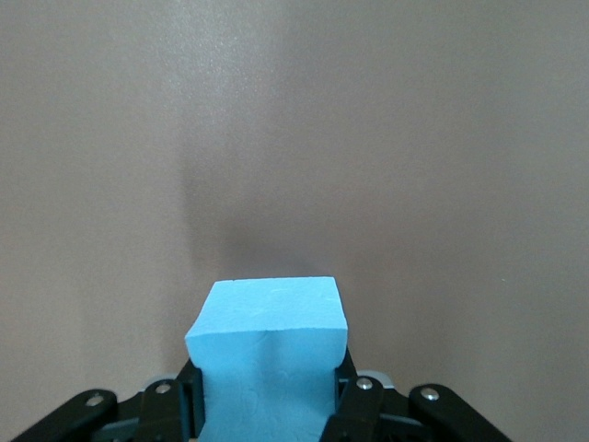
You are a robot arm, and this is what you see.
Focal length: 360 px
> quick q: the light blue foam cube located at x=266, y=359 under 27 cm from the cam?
yes
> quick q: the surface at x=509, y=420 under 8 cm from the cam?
no
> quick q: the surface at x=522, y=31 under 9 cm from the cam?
no
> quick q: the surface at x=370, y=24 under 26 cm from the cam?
yes
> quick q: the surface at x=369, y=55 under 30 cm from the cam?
yes
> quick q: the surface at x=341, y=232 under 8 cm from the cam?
no
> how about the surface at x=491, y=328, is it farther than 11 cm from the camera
yes
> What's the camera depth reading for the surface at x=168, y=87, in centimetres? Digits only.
16.5
